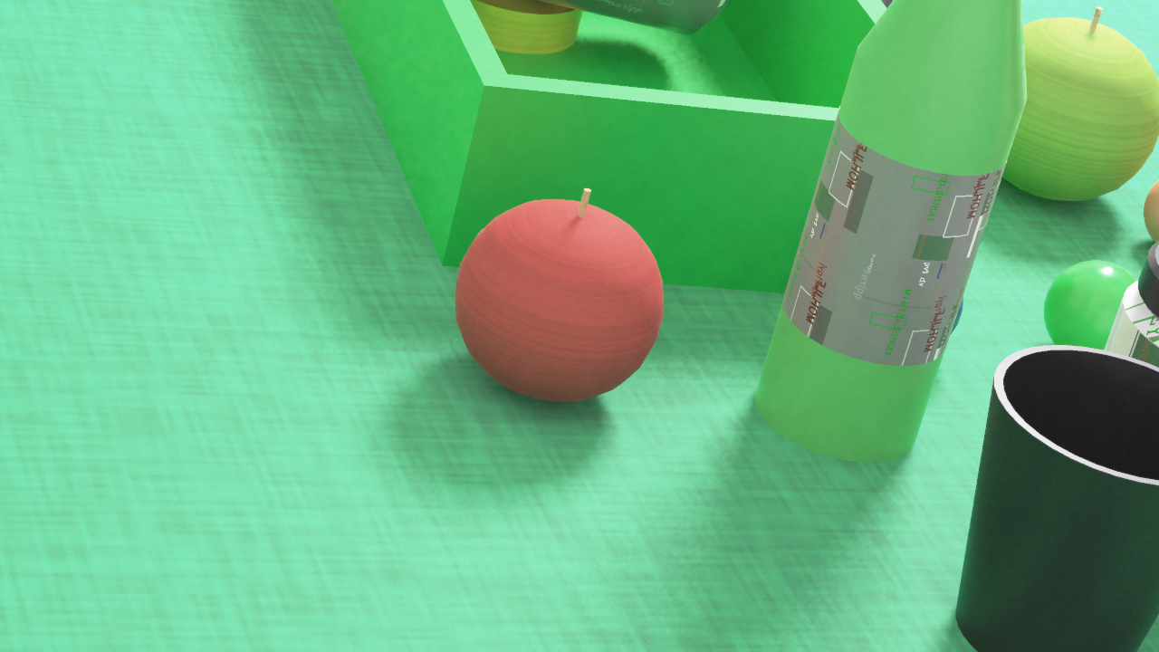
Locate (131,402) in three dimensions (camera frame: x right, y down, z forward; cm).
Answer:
(-14.7, 2.5, 100.2)

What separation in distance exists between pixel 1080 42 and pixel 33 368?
1.622ft

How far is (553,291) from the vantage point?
3.359 feet

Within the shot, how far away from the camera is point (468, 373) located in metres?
1.069

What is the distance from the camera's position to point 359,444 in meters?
1.011

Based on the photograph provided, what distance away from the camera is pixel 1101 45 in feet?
4.205

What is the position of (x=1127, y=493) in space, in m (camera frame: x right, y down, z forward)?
(0.167, 0.051, 0.930)

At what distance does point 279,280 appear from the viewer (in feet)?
3.599

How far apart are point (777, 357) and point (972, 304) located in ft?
0.512

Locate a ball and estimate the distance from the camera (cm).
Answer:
(1086, 303), 116.3 cm

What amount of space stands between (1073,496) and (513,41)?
0.452 metres

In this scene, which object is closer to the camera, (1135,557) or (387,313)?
(1135,557)

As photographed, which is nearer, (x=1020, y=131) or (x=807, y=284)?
(x=807, y=284)

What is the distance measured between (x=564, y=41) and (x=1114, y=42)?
0.235 metres

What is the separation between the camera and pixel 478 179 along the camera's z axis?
3.675ft

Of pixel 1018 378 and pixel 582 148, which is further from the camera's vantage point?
pixel 582 148

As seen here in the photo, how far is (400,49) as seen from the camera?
47.74 inches

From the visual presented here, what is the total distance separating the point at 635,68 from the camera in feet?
4.366
